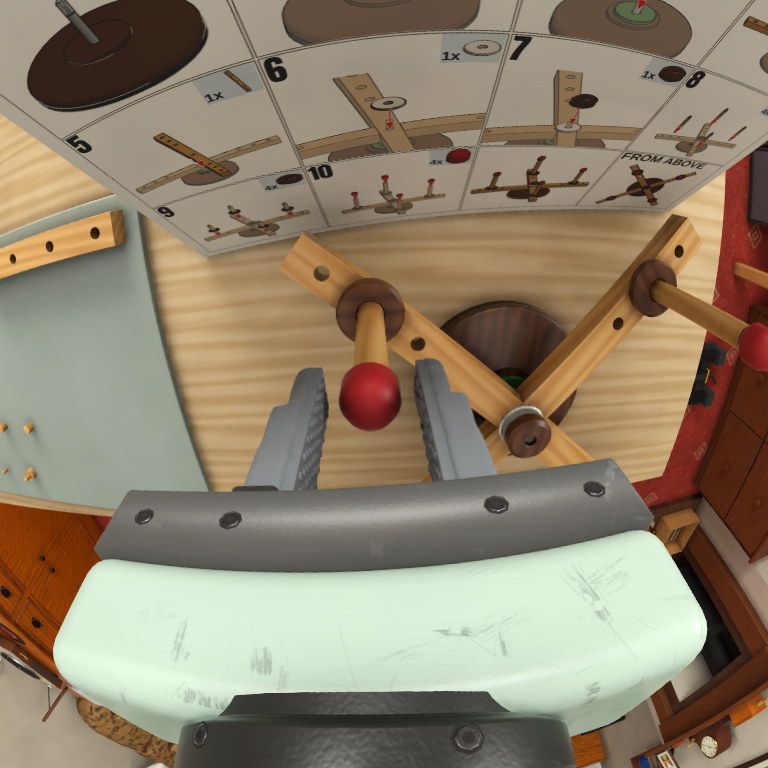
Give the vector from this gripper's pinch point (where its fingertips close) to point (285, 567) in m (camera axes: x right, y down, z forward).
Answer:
(-0.011, 0.031, -0.103)

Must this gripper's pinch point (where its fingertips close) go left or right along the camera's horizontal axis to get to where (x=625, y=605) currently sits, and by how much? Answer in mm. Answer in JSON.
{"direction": "right", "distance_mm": 41}

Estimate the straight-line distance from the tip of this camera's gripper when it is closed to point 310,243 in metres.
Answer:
0.120

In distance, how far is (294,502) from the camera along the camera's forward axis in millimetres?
74

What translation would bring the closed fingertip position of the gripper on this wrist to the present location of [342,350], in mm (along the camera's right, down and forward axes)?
(-31, -30, 185)

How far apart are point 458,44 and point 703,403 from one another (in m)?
1.795

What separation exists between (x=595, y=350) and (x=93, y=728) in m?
2.975

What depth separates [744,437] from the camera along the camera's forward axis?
1214 mm

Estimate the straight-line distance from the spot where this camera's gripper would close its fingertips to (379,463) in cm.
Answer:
25.9

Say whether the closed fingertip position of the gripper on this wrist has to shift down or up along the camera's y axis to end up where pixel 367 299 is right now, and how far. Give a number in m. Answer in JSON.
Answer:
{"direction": "up", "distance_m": 0.052}

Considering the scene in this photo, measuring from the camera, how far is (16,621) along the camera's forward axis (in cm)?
89.5

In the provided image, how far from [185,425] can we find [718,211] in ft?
1.962

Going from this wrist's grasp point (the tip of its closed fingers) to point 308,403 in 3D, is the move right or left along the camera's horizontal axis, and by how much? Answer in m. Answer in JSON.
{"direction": "left", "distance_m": 0.020}

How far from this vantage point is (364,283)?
0.782ft

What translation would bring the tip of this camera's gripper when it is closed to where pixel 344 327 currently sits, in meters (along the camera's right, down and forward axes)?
(-0.020, -0.036, 0.087)

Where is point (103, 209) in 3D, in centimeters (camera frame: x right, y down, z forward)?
(-24.6, -15.3, 26.5)

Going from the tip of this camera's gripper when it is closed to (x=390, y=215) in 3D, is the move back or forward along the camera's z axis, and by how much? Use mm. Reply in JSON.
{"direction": "forward", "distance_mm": 118}

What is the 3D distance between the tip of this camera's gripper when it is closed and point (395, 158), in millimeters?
136

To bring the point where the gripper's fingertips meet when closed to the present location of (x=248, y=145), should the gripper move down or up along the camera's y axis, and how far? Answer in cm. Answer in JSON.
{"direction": "up", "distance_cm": 12.1}

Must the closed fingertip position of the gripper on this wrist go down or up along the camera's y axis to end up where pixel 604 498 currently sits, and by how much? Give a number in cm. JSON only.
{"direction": "down", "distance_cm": 2.2}
